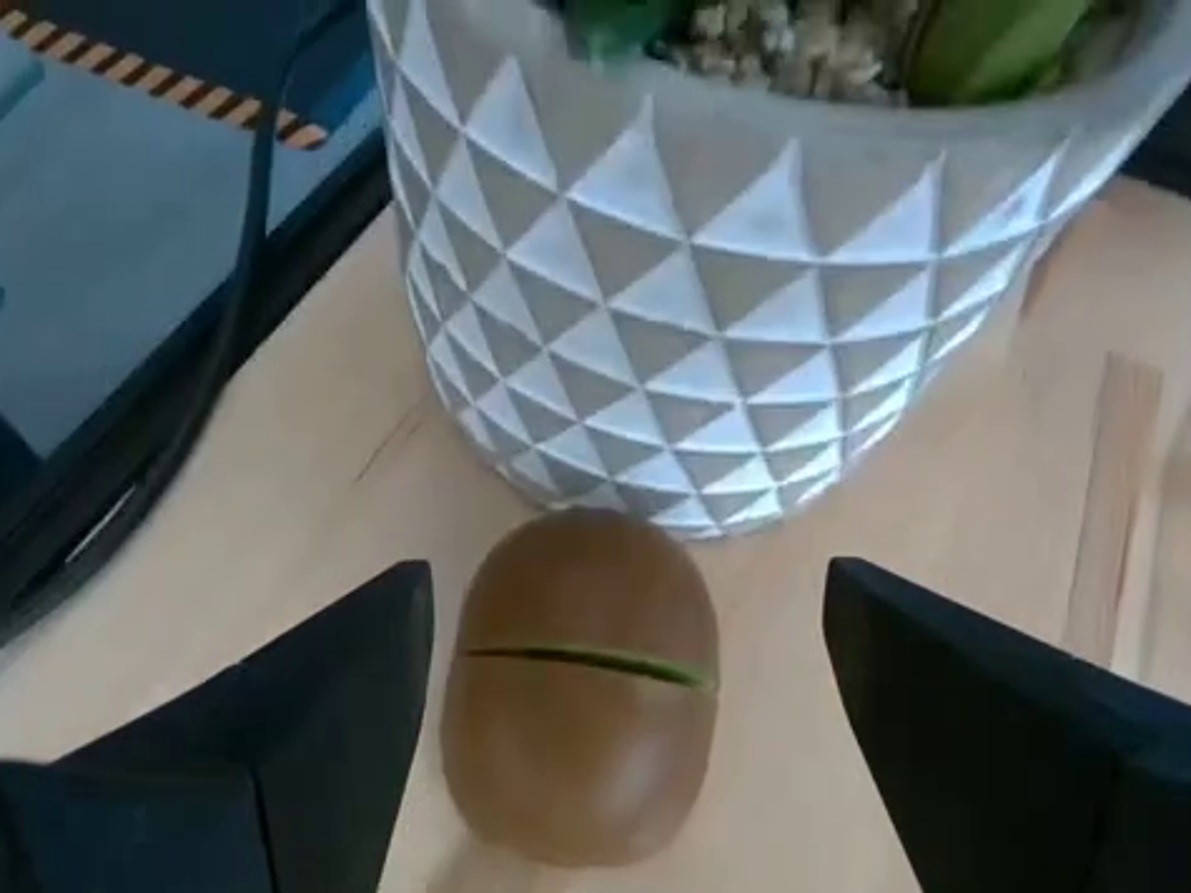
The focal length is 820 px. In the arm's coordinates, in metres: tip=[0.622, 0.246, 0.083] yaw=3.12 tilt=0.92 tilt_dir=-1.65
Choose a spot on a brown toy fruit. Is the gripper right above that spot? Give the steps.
Brown toy fruit: pixel (577, 728)
Where the gripper would land: (610, 680)
Gap right in the image ≈ -0.005 m
Gap up in the image ≈ -0.008 m
Image right, in the arm's axes = (cos(yaw), sin(yaw)) = (cos(3.12), sin(3.12)) = (-1.000, 0.022)
Image up, in the arm's axes = (-sin(yaw), cos(yaw)) = (-0.022, -1.000)
Move = gap right · image right + gap up · image up = -0.005 · (-1.000, 0.022) + (-0.008) · (-0.022, -1.000) = (0.005, 0.008) m
Goal = tip + move = (0.622, 0.246) + (0.005, 0.008) = (0.627, 0.254) m
Distance to move = √(0.005² + 0.008²) = 0.009 m
Lined up (within 0.02 m)? 0.009 < 0.02, so yes
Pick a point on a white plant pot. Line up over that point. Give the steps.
White plant pot: pixel (710, 259)
Where the gripper would land: (610, 680)
Gap right in the image ≈ 0.008 m
Gap up in the image ≈ 0.040 m
Image right, in the arm's axes = (cos(yaw), sin(yaw)) = (cos(3.12), sin(3.12)) = (-1.000, 0.022)
Image up, in the arm's axes = (-sin(yaw), cos(yaw)) = (-0.022, -1.000)
Move = gap right · image right + gap up · image up = 0.008 · (-1.000, 0.022) + 0.040 · (-0.022, -1.000) = (-0.009, -0.040) m
Goal = tip + move = (0.622, 0.246) + (-0.009, -0.040) = (0.613, 0.206) m
Distance to move = √((-0.009)² + (-0.040)²) = 0.041 m
Lined up before the move (within 0.02 m)? 0.041 ≥ 0.02, so no
